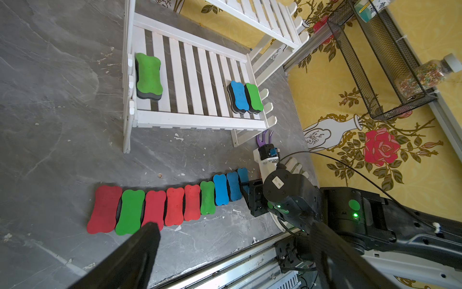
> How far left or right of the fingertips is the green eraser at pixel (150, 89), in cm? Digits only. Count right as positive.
-12.8
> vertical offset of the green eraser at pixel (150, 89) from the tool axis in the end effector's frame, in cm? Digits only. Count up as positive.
4.0
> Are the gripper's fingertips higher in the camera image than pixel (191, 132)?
no
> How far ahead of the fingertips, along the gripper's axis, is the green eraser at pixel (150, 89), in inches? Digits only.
7.7
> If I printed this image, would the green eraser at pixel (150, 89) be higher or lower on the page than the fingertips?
higher
